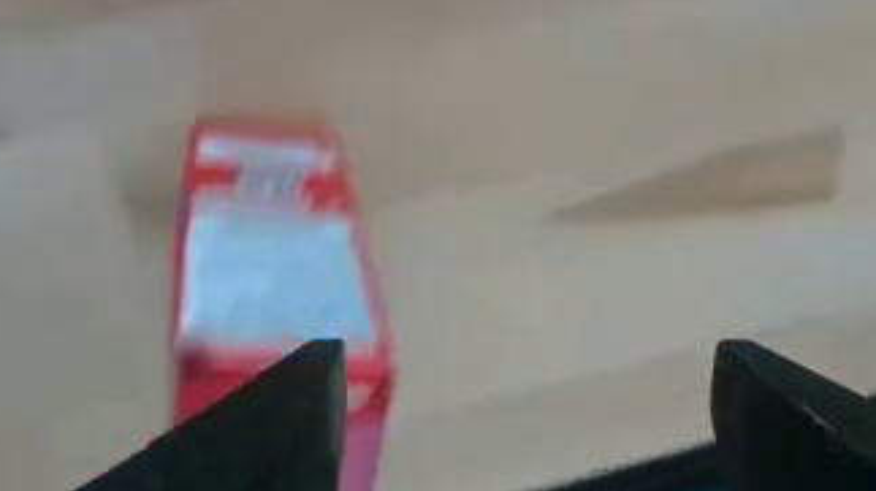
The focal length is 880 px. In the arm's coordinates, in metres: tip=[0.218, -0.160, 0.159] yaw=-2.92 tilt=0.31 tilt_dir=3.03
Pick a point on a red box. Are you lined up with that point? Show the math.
Red box: at (277, 275)
Going straight down, the gripper lands at: (324, 50)
Error right in the image ≈ -0.026 m
Error up in the image ≈ -0.023 m
Image right, in the arm's axes = (cos(yaw), sin(yaw)) = (cos(-2.92), sin(-2.92)) = (-0.976, -0.220)
Image up, in the arm's axes = (-sin(yaw), cos(yaw)) = (0.220, -0.976)
Move = error right × image right + error up × image up = -0.026 × (-0.976, -0.220) + (-0.023) × (0.220, -0.976) = (0.020, 0.028) m
Goal = tip + move = (0.218, -0.160) + (0.020, 0.028) = (0.238, -0.132) m
Length of the move = √(0.020² + 0.028²) = 0.034 m
Lined up (within 0.02 m)? 0.034 ≥ 0.02, so no
